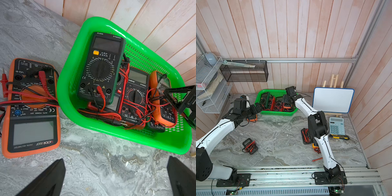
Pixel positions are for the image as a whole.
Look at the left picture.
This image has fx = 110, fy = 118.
Camera-to-point at <39, 64> range in cm? Leave out the unit.
25.4

How far do you reckon the point at <189, 156> is from the point at <32, 20> in cm? Leave out the unit.
67.4

Estimate the distance from the camera to the point at <61, 56>. (in cm) Leave out the unit.
32.2

